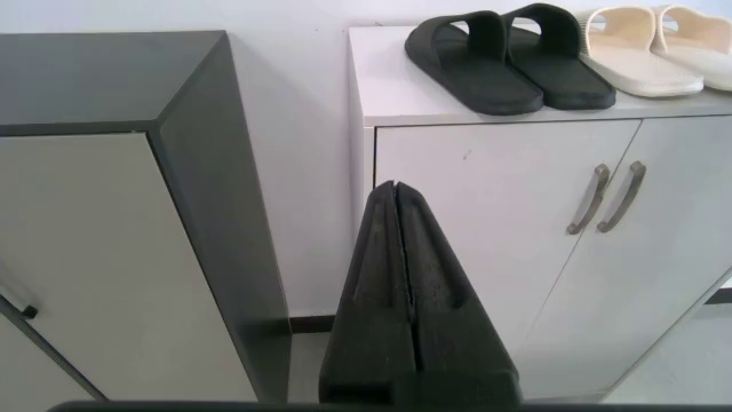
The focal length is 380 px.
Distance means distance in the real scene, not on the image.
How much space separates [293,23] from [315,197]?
0.855 feet

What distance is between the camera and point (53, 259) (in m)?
0.362

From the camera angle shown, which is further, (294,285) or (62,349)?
(294,285)

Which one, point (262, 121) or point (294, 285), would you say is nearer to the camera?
point (262, 121)

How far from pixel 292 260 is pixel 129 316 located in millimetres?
308

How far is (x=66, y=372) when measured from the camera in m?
0.476

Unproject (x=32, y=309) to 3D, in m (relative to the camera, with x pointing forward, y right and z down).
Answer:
(0.401, -0.362, 0.106)

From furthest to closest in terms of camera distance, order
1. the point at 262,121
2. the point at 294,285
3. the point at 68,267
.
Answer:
the point at 294,285 > the point at 262,121 > the point at 68,267

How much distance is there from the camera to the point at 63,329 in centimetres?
42.5

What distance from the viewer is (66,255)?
0.360m

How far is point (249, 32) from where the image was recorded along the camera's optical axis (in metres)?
0.446

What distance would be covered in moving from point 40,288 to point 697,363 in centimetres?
108.5

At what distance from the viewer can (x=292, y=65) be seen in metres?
0.473

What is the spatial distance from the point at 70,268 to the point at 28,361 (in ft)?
0.642

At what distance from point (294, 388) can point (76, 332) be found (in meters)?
0.394

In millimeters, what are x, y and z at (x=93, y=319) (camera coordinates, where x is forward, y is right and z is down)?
(418, -308, 122)

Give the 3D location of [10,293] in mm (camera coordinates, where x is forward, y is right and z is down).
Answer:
(388, -373, 85)

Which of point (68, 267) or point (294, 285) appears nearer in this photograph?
point (68, 267)

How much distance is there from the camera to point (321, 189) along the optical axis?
59.9 cm

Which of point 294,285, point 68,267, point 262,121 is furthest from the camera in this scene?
point 294,285

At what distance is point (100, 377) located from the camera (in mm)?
487

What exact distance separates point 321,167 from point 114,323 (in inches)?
13.02

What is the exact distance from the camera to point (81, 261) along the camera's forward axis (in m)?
0.365
